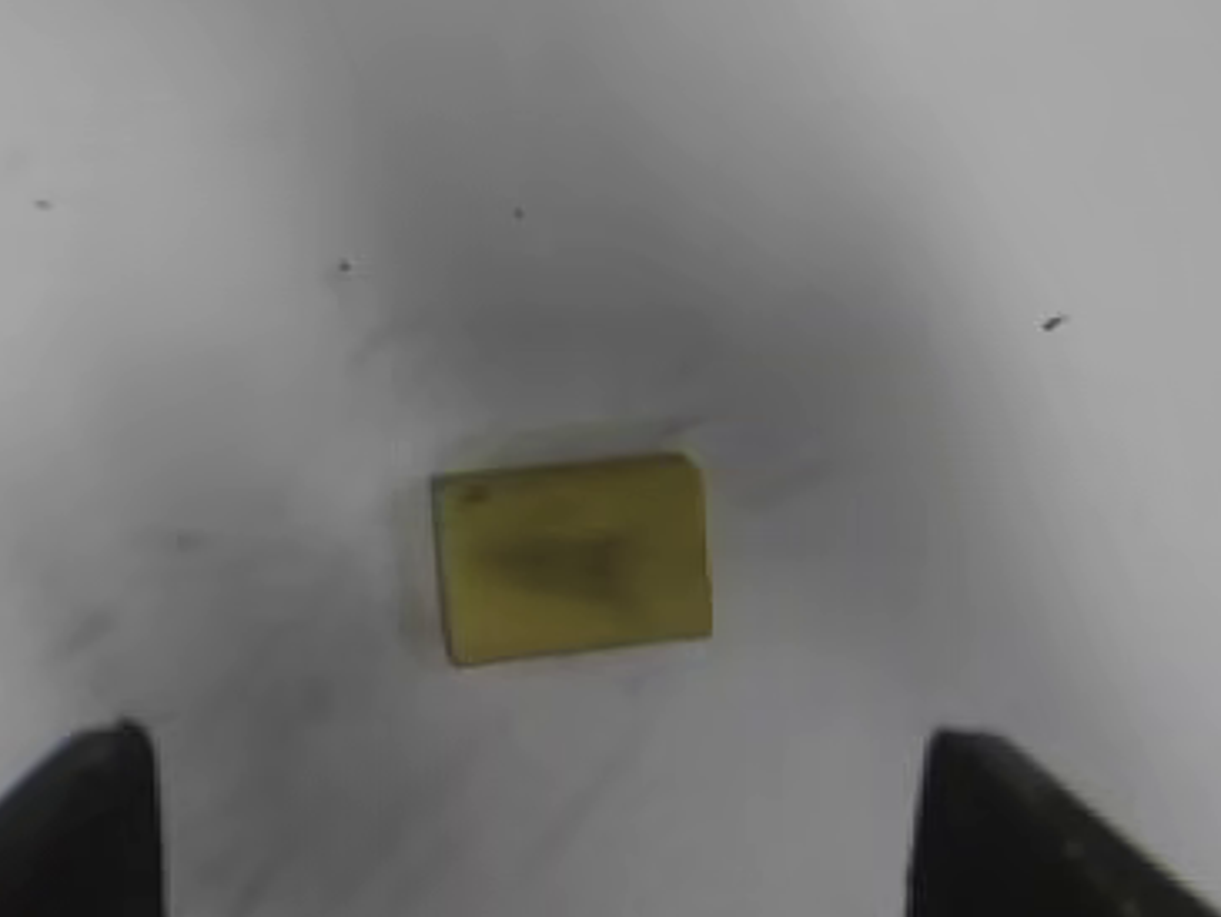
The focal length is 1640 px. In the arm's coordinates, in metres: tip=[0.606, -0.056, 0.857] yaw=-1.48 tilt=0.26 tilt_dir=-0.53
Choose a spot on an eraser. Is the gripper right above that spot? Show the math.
Eraser: pixel (573, 560)
Spot straight below the gripper: (428, 582)
Error right in the picture ≈ 0.016 m
Error up in the picture ≈ 0.003 m
Picture right, in the arm's axes = (cos(yaw), sin(yaw)) = (cos(-1.48), sin(-1.48)) = (0.091, -0.996)
Picture up, in the arm's axes = (-sin(yaw), cos(yaw)) = (0.996, 0.091)
Move = error right · picture right + error up · picture up = 0.016 · (0.091, -0.996) + 0.003 · (0.996, 0.091) = (0.004, -0.016) m
Goal = tip + move = (0.606, -0.056) + (0.004, -0.016) = (0.610, -0.072) m
Distance to move = √(0.004² + (-0.016)²) = 0.016 m
Lined up (within 0.02 m)? 0.016 < 0.02, so yes
